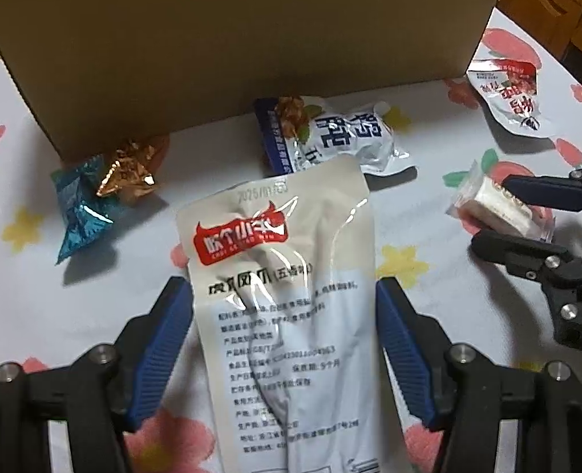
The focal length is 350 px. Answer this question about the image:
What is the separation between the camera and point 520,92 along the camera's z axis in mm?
217

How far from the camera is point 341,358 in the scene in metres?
0.120

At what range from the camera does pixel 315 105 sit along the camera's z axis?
0.629 ft

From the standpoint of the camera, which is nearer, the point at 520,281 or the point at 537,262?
the point at 537,262

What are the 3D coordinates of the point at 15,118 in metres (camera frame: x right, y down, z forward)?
(-0.227, -0.089, 0.210)

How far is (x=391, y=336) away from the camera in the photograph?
106 mm

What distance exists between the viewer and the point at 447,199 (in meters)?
0.187

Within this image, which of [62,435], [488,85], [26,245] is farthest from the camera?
[488,85]

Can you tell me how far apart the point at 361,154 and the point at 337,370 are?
0.112 meters

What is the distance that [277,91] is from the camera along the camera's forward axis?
0.200m

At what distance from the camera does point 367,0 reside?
0.155 m

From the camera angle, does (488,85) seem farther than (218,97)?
Yes

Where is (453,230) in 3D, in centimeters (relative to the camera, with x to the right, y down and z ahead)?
(8.9, -0.2, 17.8)

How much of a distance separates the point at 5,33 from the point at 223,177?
14.1 cm

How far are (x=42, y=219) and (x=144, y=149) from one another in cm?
7.8

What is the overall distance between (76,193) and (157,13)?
0.329ft

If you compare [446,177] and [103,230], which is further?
[446,177]

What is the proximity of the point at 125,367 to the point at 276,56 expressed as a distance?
0.554 feet

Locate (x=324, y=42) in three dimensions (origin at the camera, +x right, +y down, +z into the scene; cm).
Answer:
(2.0, -10.9, 17.6)

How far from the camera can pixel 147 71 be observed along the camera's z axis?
15.5cm

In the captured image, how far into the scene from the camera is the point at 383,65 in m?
0.207

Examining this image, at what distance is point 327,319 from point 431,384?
54 mm

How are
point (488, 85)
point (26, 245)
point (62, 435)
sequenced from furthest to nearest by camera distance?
point (488, 85), point (26, 245), point (62, 435)
